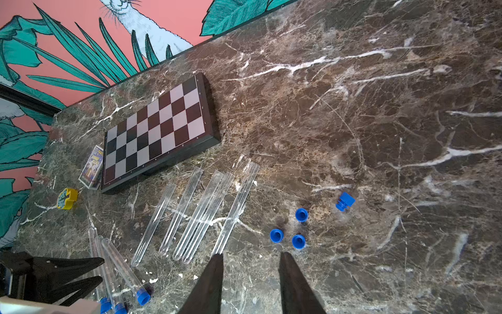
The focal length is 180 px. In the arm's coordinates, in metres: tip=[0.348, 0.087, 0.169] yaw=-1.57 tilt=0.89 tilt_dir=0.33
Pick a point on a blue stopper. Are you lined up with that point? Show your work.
Blue stopper: pixel (276, 233)
Where the gripper would land if lowered straight down: (291, 246)
Gap right in the image ~ -0.020 m
Gap up in the image ~ 0.013 m
Image right, in the arm's axes = (cos(yaw), sin(yaw)) = (cos(-1.57), sin(-1.57)) = (0.001, -1.000)
Image up, in the arm's axes = (-sin(yaw), cos(yaw)) = (1.000, 0.001)
Move = gap right * image right + gap up * image up = -0.020 * (0.001, -1.000) + 0.013 * (1.000, 0.001) = (0.013, 0.020) m
Goal = tip + move = (0.348, 0.087) + (0.013, 0.020) = (0.361, 0.107) m
Distance to move = sqrt(0.013**2 + 0.020**2) = 0.024 m
Lined up (within 0.02 m)? 0.024 >= 0.02, so no
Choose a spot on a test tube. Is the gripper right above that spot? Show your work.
Test tube: pixel (161, 207)
Where the gripper would land if lowered straight down: (291, 246)
Gap right in the image ~ -0.241 m
Gap up in the image ~ 0.054 m
Image right, in the arm's axes = (cos(yaw), sin(yaw)) = (cos(-1.57), sin(-1.57)) = (0.001, -1.000)
Image up, in the arm's axes = (-sin(yaw), cos(yaw)) = (1.000, 0.001)
Move = gap right * image right + gap up * image up = -0.241 * (0.001, -1.000) + 0.054 * (1.000, 0.001) = (0.054, 0.241) m
Goal = tip + move = (0.348, 0.087) + (0.054, 0.241) = (0.402, 0.328) m
Distance to move = sqrt(0.054**2 + 0.241**2) = 0.247 m
Lined up (within 0.02 m)? 0.247 >= 0.02, so no
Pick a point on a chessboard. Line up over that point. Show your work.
Chessboard: pixel (171, 130)
Where the gripper would land if lowered straight down: (291, 246)
Gap right in the image ~ -0.208 m
Gap up in the image ~ 0.183 m
Image right, in the arm's axes = (cos(yaw), sin(yaw)) = (cos(-1.57), sin(-1.57)) = (0.001, -1.000)
Image up, in the arm's axes = (-sin(yaw), cos(yaw)) = (1.000, 0.001)
Move = gap right * image right + gap up * image up = -0.208 * (0.001, -1.000) + 0.183 * (1.000, 0.001) = (0.183, 0.208) m
Goal = tip + move = (0.348, 0.087) + (0.183, 0.208) = (0.531, 0.295) m
Distance to move = sqrt(0.183**2 + 0.208**2) = 0.277 m
Lined up before moving (within 0.02 m)? 0.277 >= 0.02, so no
